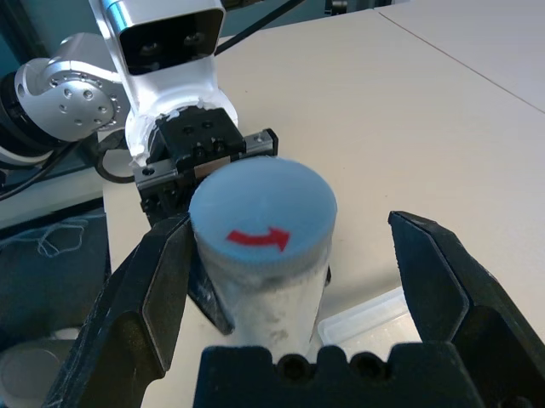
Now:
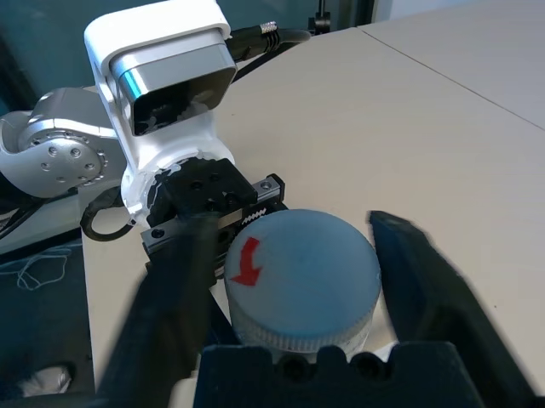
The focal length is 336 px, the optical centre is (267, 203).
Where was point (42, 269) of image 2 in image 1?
[60, 237]
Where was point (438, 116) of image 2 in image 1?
[448, 98]
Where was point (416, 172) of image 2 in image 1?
[421, 150]
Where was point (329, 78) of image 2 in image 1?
[343, 58]
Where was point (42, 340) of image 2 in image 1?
[60, 303]
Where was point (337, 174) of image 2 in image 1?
[343, 150]
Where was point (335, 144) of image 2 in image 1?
[343, 122]
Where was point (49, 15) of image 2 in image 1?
out of view
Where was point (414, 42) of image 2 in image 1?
[431, 24]
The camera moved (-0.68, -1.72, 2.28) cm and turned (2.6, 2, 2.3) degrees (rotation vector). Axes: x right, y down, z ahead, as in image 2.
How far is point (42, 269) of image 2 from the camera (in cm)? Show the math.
In image 1: (60, 237)
Lens distortion: small
Corrected for the turn = (60, 237) rotated by (-2.6, -2, -2.3) degrees = (44, 262)
Shift in y = 262 - 269 = -7 px, too small to triangulate
Depth: about 119.1 cm
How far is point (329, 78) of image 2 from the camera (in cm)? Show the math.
In image 1: (343, 58)
Lens distortion: small
Corrected for the turn = (343, 58) rotated by (-2.6, -2, -2.3) degrees = (324, 74)
Shift in x = 324 - 329 = -5 px, too small to triangulate
Depth: about 61.9 cm
